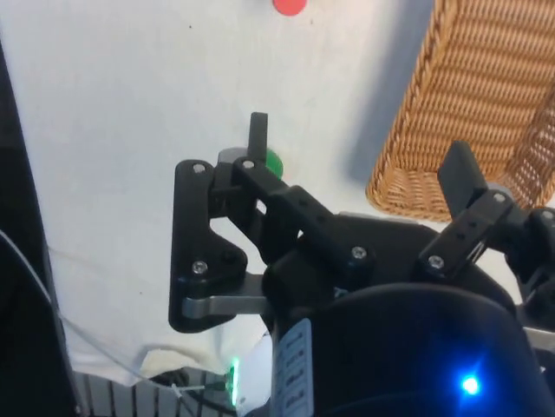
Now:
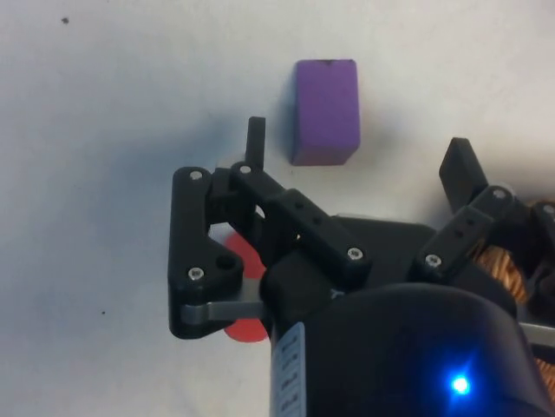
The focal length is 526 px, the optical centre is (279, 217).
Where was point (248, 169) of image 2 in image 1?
moved
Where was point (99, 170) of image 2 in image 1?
out of view
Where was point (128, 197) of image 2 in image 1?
out of view
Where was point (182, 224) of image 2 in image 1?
moved
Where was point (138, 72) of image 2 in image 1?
out of view
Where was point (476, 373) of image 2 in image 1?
on the gripper
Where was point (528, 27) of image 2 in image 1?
out of view
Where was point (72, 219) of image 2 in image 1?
out of view
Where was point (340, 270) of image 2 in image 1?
moved
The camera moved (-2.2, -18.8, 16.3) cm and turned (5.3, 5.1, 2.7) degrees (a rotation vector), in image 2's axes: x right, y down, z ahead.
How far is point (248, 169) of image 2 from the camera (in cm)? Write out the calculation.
Same point in image 1: it moved, so can't triangulate
Depth ≈ 17.9 cm
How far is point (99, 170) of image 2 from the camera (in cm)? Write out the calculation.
Same point in image 1: out of view, so can't triangulate
Depth ≈ 27.9 cm
